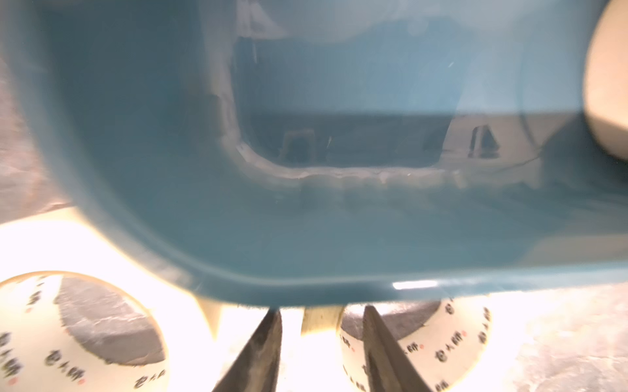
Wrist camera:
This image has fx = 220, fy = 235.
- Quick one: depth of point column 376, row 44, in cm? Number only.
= 11.1
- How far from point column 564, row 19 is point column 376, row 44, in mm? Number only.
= 105
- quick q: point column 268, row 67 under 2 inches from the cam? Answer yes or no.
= no
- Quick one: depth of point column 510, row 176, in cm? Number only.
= 13.0
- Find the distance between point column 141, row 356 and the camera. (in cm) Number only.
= 13.1
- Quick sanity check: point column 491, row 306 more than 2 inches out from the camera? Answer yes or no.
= yes
